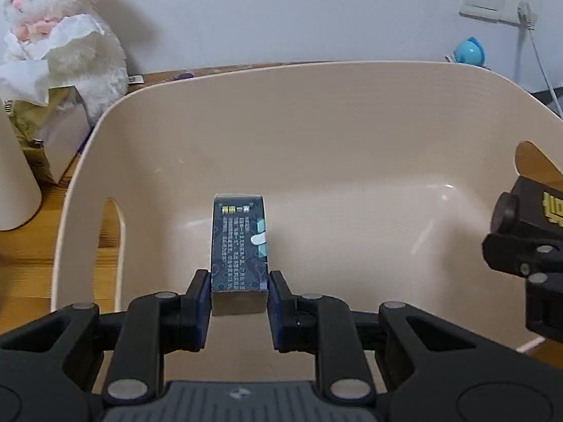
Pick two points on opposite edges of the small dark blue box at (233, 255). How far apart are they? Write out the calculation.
Real size ≈ 2.2 cm
Edges: (212, 255), (266, 255)
Size in the image = 266 - 212 = 54 px
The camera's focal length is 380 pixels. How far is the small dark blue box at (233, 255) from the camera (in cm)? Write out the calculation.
Distance from the camera = focal length · real size / size in the image = 380 · 2.2 / 54 = 15.5 cm
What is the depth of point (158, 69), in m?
0.529
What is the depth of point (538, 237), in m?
0.133
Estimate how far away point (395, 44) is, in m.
0.519
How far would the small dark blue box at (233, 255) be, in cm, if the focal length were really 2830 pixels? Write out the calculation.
Distance from the camera = focal length · real size / size in the image = 2830 · 2.2 / 54 = 115.3 cm
